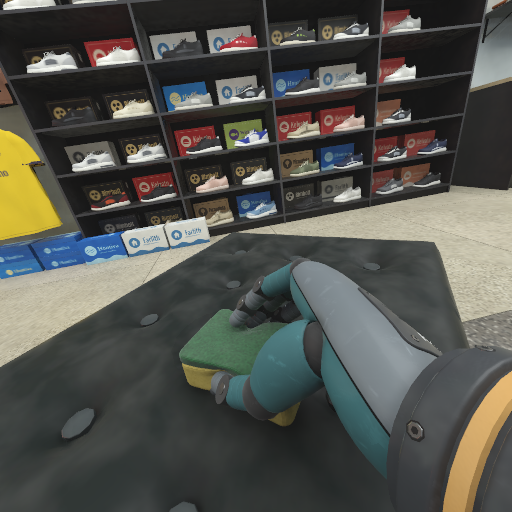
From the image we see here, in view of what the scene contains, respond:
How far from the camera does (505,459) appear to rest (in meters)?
0.04

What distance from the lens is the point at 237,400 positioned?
12.3cm

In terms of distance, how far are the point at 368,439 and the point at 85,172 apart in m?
2.18

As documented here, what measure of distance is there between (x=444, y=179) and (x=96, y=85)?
3215 mm

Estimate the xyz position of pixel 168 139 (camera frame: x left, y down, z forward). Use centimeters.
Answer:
(67.8, -90.3, 171.5)

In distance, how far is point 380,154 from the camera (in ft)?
7.09

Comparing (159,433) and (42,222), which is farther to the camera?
(42,222)

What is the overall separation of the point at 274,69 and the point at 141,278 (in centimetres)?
200.1

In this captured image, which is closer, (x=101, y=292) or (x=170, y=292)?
(x=170, y=292)

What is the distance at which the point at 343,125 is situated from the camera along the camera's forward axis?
73.44 inches

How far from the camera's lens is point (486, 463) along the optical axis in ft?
0.14

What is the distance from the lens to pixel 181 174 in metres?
1.99

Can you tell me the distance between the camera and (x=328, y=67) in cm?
182.2

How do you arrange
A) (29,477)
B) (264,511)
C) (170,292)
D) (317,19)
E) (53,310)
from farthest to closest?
1. (317,19)
2. (53,310)
3. (170,292)
4. (29,477)
5. (264,511)

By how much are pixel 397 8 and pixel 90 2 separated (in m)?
2.32

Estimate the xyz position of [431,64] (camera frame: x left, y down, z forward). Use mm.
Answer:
(-1635, -1784, 2063)

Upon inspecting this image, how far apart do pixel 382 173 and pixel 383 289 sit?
2449 millimetres

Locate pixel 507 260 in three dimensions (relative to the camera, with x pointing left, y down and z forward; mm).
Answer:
(-1167, 21, 1028)

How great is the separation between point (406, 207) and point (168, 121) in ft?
7.17

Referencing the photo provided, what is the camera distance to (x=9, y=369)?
0.23 metres

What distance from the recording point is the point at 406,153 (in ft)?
7.23

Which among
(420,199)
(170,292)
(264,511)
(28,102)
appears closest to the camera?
(264,511)

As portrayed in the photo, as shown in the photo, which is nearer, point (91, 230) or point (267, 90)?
point (267, 90)
